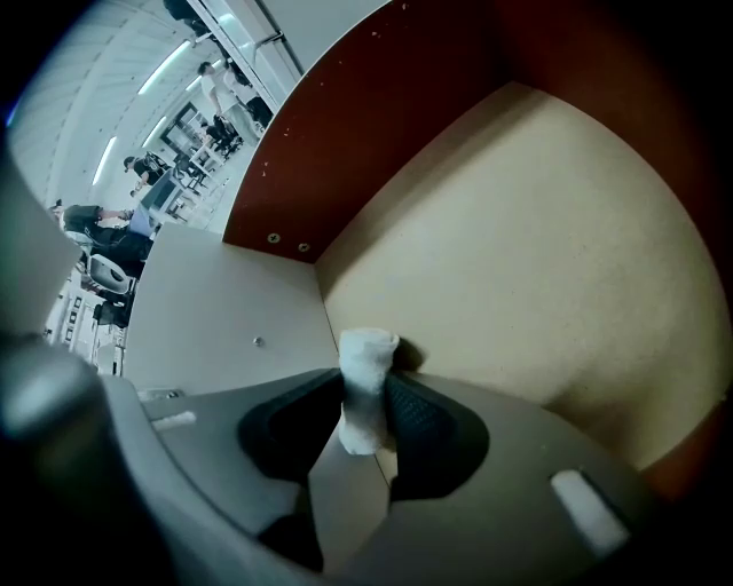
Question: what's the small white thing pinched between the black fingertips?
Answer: a small roll of white cloth-like material

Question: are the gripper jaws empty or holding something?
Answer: holding something

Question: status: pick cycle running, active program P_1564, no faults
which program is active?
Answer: P_1564

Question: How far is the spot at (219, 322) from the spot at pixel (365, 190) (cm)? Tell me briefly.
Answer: Roughly 15.1 centimetres in a straight line.

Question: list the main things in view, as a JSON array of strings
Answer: ["gripper with black fingertips", "small white roll", "reddish-brown panel", "beige board", "light grey panel", "screws", "people", "chair", "ceiling lights"]

